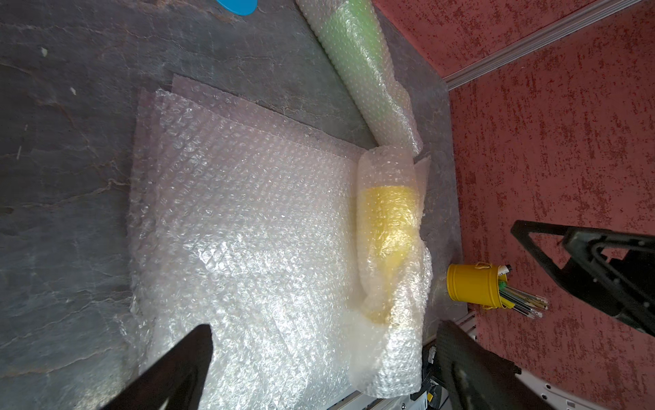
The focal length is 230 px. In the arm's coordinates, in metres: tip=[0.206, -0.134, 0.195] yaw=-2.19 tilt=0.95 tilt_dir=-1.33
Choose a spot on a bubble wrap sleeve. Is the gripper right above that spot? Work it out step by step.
Bubble wrap sleeve: pixel (344, 23)
Where the gripper would land: (200, 285)
Offset right in the image ≈ 0.141 m
Offset up in the image ≈ 0.335 m
Image right, in the arm's axes = (cos(yaw), sin(yaw)) = (cos(-2.19), sin(-2.19)) = (-0.580, -0.814)
Image up, in the arm's axes = (-sin(yaw), cos(yaw)) = (0.814, -0.580)
Move = offset right * image right + offset up * image up = 0.141 * (-0.580, -0.814) + 0.335 * (0.814, -0.580) = (0.191, -0.309) m
Goal = tip + move = (0.206, -0.134) + (0.191, -0.309) = (0.397, -0.443) m
Length of the move = sqrt(0.191^2 + (-0.309)^2) = 0.363 m
Lined up (within 0.02 m)? 0.363 >= 0.02, so no
